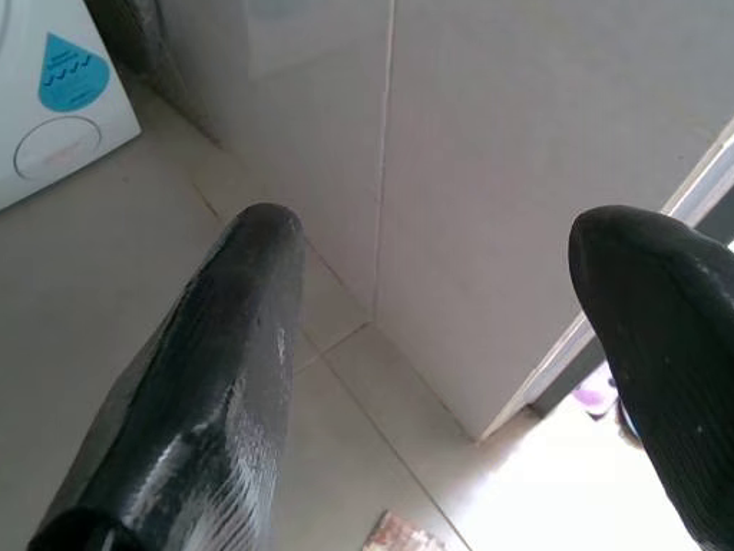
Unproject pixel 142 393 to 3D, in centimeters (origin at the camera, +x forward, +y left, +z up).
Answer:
(5.9, 2.2, -1.2)

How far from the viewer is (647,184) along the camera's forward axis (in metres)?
0.289

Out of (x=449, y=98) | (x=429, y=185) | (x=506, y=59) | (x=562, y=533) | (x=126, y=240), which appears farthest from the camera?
(x=126, y=240)

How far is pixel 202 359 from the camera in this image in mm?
62

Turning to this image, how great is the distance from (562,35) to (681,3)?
0.206 ft

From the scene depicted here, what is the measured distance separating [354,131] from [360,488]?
43.9 centimetres

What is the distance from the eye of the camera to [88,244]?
0.878 m

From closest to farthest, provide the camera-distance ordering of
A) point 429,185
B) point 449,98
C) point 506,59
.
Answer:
point 506,59, point 449,98, point 429,185

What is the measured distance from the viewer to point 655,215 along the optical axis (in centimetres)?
8.4

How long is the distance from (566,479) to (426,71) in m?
0.566

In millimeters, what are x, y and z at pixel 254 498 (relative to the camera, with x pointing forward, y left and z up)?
(69, 13, -26)

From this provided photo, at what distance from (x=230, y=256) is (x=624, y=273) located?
2.15 inches

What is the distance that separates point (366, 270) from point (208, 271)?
654mm

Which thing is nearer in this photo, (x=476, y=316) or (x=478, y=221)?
(x=478, y=221)

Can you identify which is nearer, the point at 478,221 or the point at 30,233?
the point at 478,221

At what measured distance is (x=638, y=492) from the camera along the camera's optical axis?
731 mm

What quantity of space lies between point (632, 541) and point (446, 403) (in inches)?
10.58

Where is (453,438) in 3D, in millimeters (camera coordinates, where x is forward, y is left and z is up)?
(758, -112, -207)

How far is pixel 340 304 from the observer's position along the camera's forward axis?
844mm

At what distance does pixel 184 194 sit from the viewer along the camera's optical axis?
2.990ft

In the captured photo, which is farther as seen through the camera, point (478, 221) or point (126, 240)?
point (126, 240)

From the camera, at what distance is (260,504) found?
0.235ft

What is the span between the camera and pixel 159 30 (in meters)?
0.824
